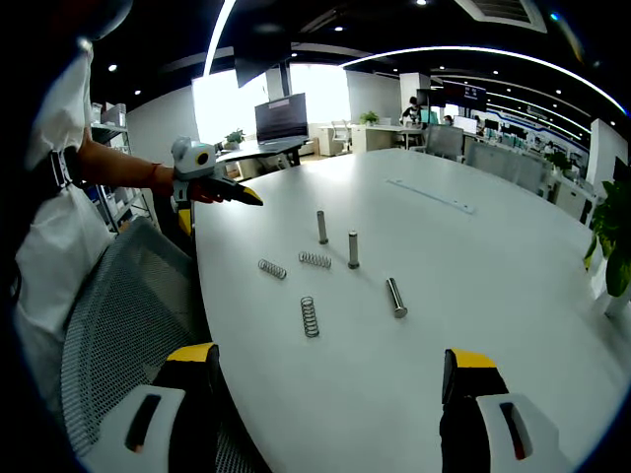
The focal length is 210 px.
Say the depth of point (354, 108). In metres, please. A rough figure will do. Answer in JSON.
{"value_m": 4.36}

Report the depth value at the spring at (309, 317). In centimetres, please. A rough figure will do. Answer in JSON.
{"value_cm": 23}

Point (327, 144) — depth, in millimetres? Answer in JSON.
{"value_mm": 4255}

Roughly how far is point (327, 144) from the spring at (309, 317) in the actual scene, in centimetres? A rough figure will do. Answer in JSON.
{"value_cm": 473}

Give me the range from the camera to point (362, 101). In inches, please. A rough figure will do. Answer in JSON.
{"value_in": 171}

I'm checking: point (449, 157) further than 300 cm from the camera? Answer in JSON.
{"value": false}

